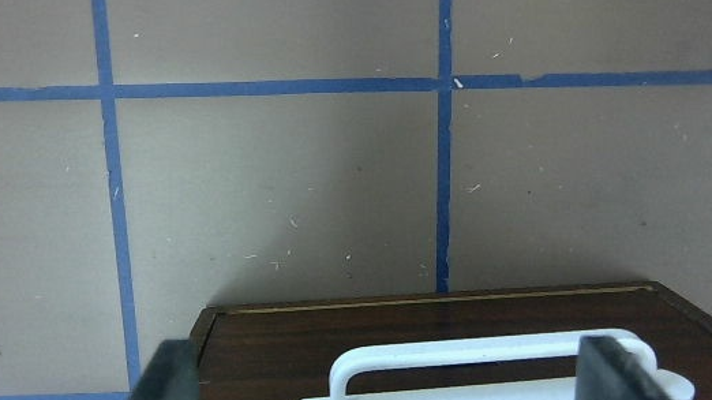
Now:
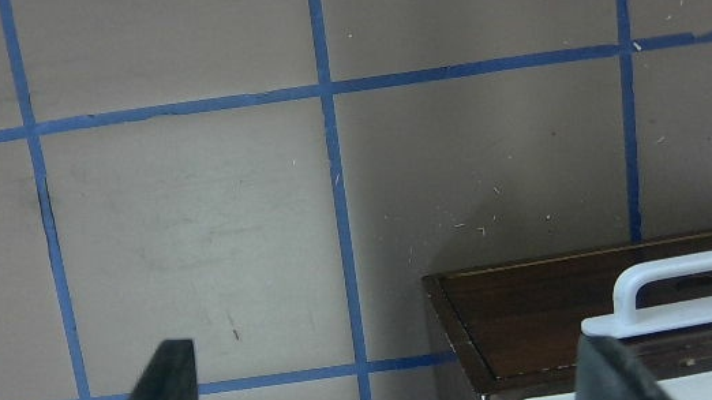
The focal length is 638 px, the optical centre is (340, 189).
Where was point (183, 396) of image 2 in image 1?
on the gripper
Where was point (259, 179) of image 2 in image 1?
[29, 183]
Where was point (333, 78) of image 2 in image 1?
[116, 81]
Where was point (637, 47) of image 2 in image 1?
[458, 84]
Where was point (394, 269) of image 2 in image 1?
[175, 296]
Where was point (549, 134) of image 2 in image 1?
[354, 168]
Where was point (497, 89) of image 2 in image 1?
[300, 113]
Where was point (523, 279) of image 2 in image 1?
[296, 327]
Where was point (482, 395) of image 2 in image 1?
out of view
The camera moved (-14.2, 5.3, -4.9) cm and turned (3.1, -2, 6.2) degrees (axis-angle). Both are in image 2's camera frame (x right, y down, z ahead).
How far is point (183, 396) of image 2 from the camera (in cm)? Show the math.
In image 1: it moves with the camera, so can't triangulate
Depth ≈ 13.2 cm
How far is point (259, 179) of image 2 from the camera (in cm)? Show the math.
In image 1: (29, 183)
Lens distortion: small
With the camera's turn undone = (29, 183) rotated by (-3.1, 2, -6.2) degrees = (58, 249)
Shift in x = 58 − 259 = -201 px
Pixels from centre = 58 − 340 = -282 px
Depth = (focal length × move right − pixels from centre × move ahead) ÷ shift = (638 × (-14.2) − (-282) × (-4.9)) ÷ (-201) = (-9059.6 − 1381.8) ÷ (-201) = -10441.4 ÷ (-201) = 51.9 cm
